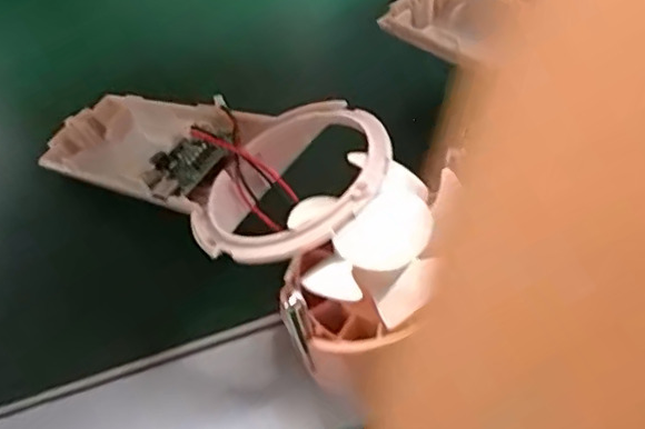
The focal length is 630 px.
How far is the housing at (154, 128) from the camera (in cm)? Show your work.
Opposite edges: (39, 161), (386, 172)
Real size: about 12.3 cm
Size in the image = sqrt((386 - 39)^2 + (172 - 161)^2) = 347 px
Depth = focal length * real size / size in the image = 630 * 12.3 / 347 = 22.3 cm
